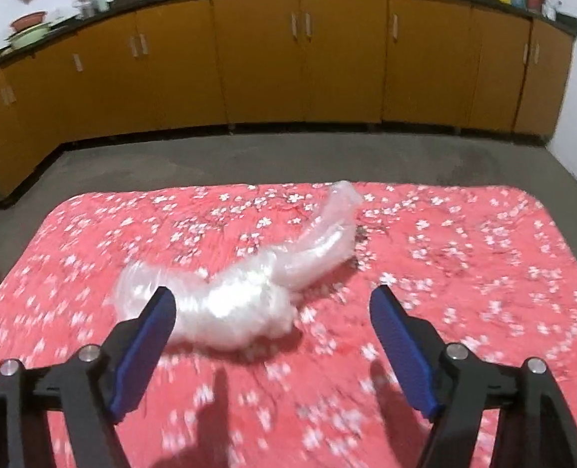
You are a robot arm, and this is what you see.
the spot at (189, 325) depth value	15cm.
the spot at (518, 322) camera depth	16cm.
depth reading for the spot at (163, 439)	12cm.
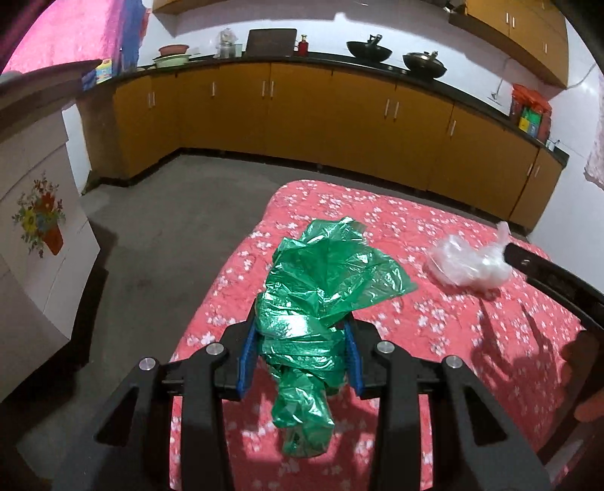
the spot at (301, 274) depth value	10cm.
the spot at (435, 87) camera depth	95cm.
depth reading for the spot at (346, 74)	105cm.
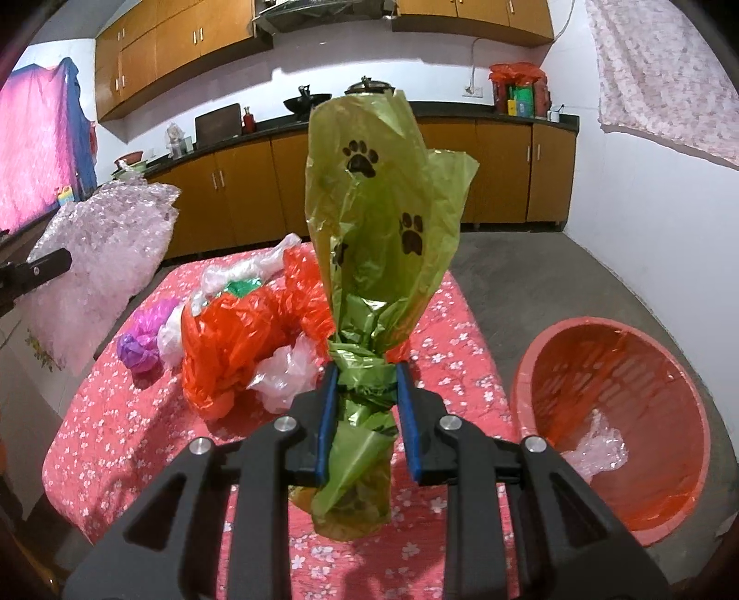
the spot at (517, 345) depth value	92cm.
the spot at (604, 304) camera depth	100cm.
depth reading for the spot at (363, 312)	11cm.
